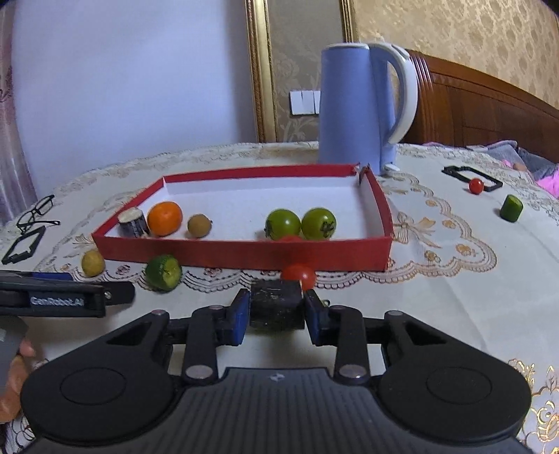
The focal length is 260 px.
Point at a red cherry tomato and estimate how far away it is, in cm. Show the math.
Position in the image: (303, 273)
Endpoints: (285, 267), (315, 283)
Size in pixels = √((315 - 285)² + (283 - 267)²) = 34 px
True size ≈ 2.5 cm
Distance from the camera = focal length · true size / size in pixels = 260 · 2.5 / 34 = 19.1 cm
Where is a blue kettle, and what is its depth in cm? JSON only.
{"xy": [360, 128], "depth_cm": 38.2}
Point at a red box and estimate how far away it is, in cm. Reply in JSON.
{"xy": [237, 199], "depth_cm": 35.9}
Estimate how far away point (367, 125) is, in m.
0.377
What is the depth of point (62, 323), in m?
0.171
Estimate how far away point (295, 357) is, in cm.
15.0
